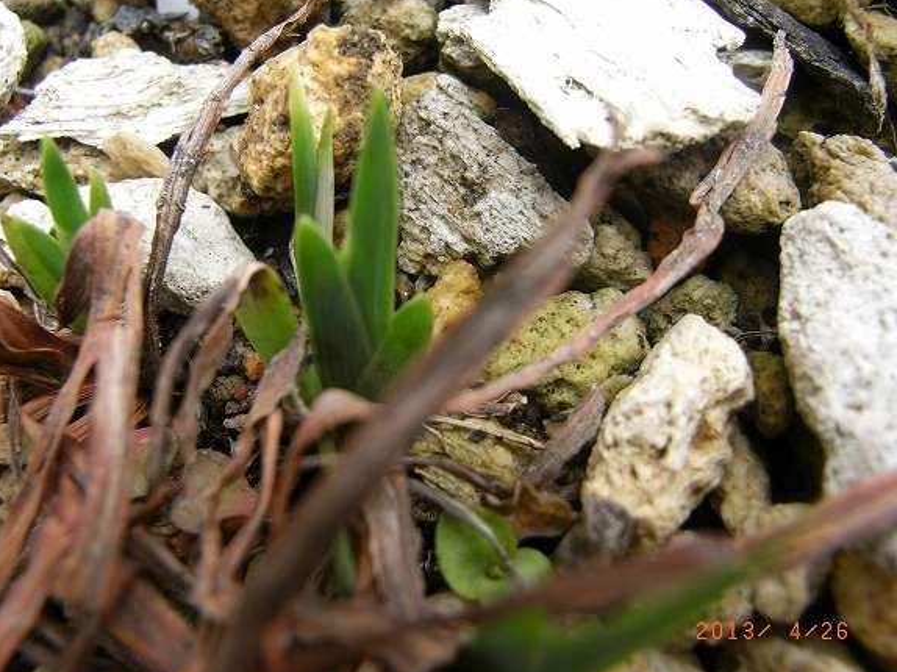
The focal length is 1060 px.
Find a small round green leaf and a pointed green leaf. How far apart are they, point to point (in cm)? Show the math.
Small round green leaf: pixel (474, 557), depth: about 9.9 cm
Pointed green leaf: pixel (374, 222), depth: about 9.6 cm
Offset across the image: about 3.2 cm
Depth offset = 9.9 - 9.6 = 0.3 cm
Straight-line distance = sqrt(offset across the image^2 + depth offset^2) = sqrt(3.2^2 + 0.3^2) = 3.2 cm
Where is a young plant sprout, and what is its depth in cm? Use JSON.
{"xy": [347, 269], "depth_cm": 9.9}
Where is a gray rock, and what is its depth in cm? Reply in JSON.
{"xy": [139, 200], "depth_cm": 12.7}
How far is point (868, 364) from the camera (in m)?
0.097
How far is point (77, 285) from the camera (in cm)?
10.5
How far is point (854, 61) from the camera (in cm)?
12.9
